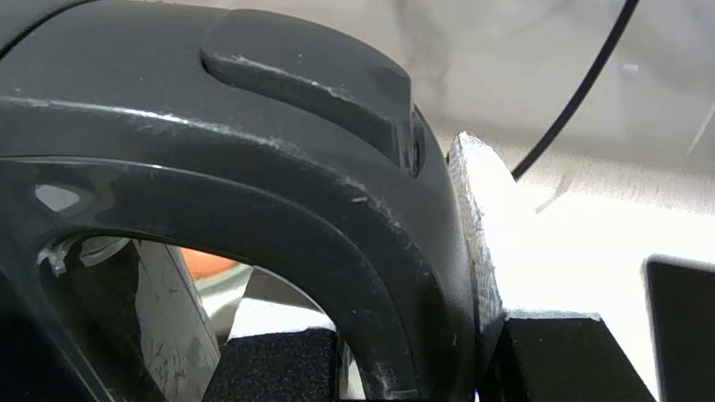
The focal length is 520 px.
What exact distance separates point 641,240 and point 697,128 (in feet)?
0.35

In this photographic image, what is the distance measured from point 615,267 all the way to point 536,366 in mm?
401

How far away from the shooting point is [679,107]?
38.4cm

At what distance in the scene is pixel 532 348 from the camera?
7.6 centimetres

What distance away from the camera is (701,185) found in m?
0.40

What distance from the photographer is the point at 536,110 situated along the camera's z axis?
443 millimetres

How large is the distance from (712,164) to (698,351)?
0.449 ft

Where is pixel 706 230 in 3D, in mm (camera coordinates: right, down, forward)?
(271, 23, 399)

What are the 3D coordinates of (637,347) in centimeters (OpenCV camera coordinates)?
(20.2, 10.6, 37.4)

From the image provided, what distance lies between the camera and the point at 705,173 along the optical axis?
392mm

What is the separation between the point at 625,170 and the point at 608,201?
0.03 metres

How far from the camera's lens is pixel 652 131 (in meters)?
0.41

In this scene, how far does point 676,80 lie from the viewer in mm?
378

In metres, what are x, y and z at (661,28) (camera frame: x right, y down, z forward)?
(0.224, -0.127, 0.373)

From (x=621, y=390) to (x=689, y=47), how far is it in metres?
0.38

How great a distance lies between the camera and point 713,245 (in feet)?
1.30

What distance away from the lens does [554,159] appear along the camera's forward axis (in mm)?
510
